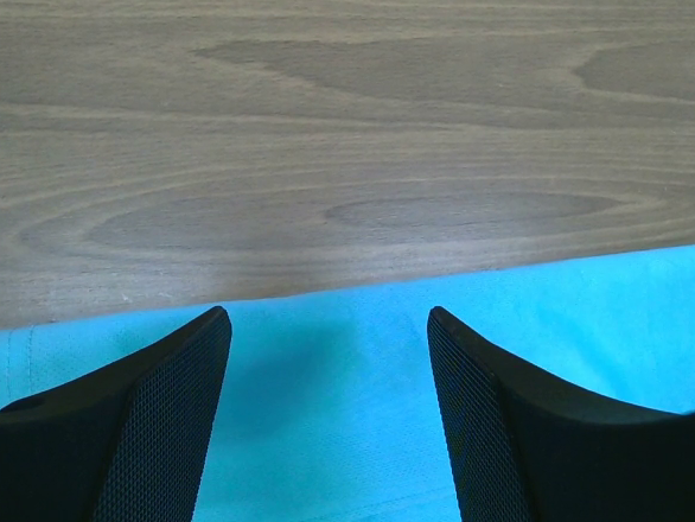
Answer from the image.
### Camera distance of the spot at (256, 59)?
20.3 centimeters

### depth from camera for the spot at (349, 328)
19.2 centimeters

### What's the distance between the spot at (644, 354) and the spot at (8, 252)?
28.4 centimeters

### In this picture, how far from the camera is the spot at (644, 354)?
22.7 centimeters

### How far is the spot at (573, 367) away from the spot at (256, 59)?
20.1 centimeters

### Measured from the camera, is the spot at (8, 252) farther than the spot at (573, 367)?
no

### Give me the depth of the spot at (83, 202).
18.0 centimeters

